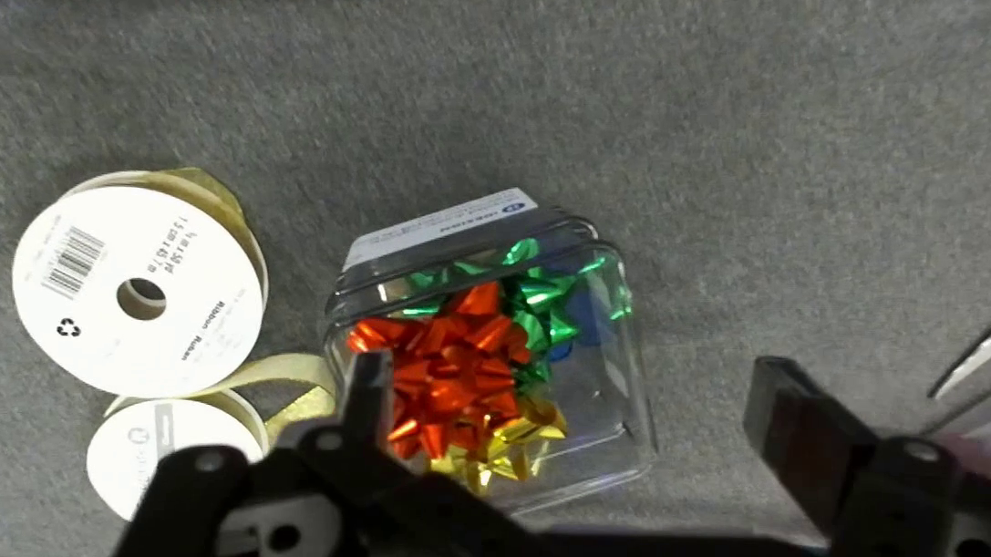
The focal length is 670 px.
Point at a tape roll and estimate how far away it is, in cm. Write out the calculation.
Location: (138, 275)
Opposite edges: (14, 290), (267, 278)
Size in pixels = √((267 - 14)² + (290 - 278)²) = 253 px
Real size ≈ 10.2 cm
Depth = focal length · real size / size in pixels = 670 · 10.2 / 253 = 27.0 cm
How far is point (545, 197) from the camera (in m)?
0.31
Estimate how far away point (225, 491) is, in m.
0.10
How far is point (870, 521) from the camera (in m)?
0.09
